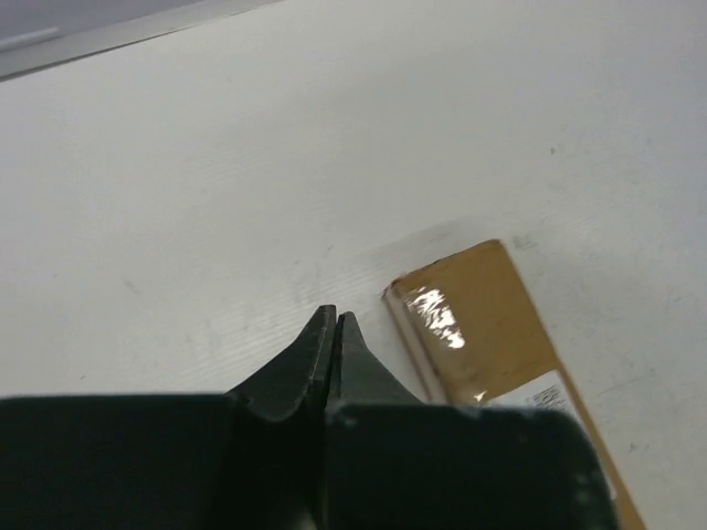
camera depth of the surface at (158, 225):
32.2 centimeters
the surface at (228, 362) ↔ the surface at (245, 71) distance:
22.8 centimeters
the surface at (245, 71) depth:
34.6 centimeters
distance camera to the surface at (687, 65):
36.0 centimeters
